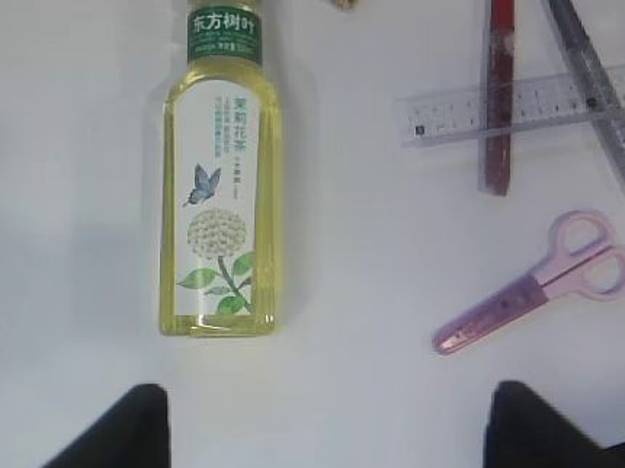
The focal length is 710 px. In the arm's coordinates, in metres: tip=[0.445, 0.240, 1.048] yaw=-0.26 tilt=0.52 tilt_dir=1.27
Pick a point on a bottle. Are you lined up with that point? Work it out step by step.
Bottle: at (223, 180)
Spot straight below the gripper: (307, 376)
Gap right in the picture ≈ -0.043 m
Gap up in the picture ≈ 0.097 m
Picture right, in the arm's axes = (cos(yaw), sin(yaw)) = (cos(-0.26), sin(-0.26)) = (0.966, -0.257)
Picture up, in the arm's axes = (-sin(yaw), cos(yaw)) = (0.257, 0.966)
Move = gap right · picture right + gap up · picture up = -0.043 · (0.966, -0.257) + 0.097 · (0.257, 0.966) = (-0.017, 0.105) m
Target = tip + move = (0.445, 0.240) + (-0.017, 0.105) = (0.428, 0.345) m
Distance to move = √((-0.017)² + 0.105²) = 0.106 m
Lined up (within 0.02 m)? 0.106 ≥ 0.02, so no
